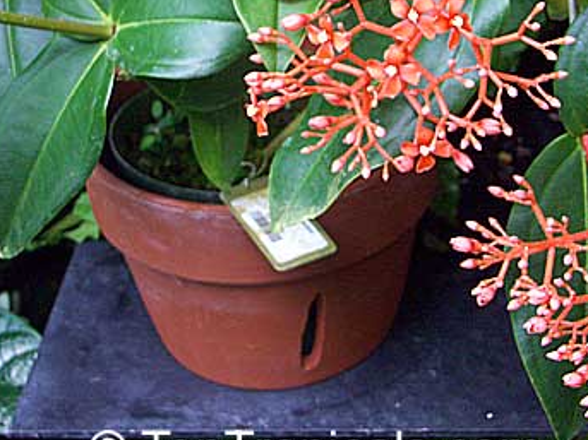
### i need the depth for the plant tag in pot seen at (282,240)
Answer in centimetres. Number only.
86.1

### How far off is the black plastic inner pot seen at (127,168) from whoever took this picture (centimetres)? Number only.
91.7

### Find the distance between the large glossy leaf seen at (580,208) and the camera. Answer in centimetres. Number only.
77.9

